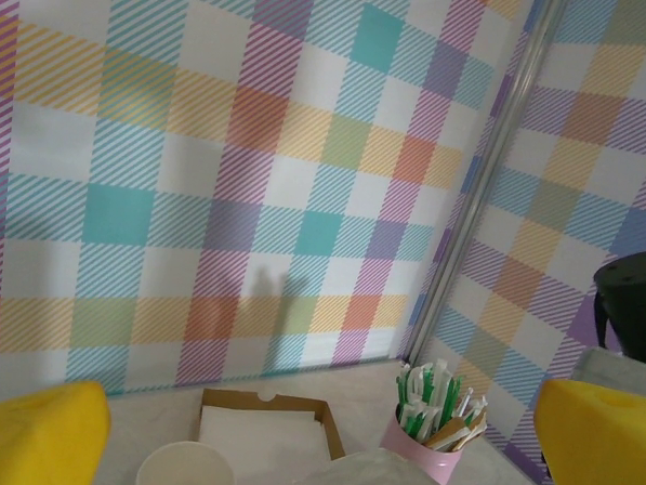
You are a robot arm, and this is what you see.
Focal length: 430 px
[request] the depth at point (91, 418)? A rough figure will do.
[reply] Roughly 9 cm from the viewpoint.
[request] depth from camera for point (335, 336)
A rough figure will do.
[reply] That's 94 cm.
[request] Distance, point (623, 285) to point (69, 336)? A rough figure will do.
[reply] About 68 cm.
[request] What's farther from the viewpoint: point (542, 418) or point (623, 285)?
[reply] The more distant is point (623, 285).
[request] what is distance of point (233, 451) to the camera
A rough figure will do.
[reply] Around 58 cm.
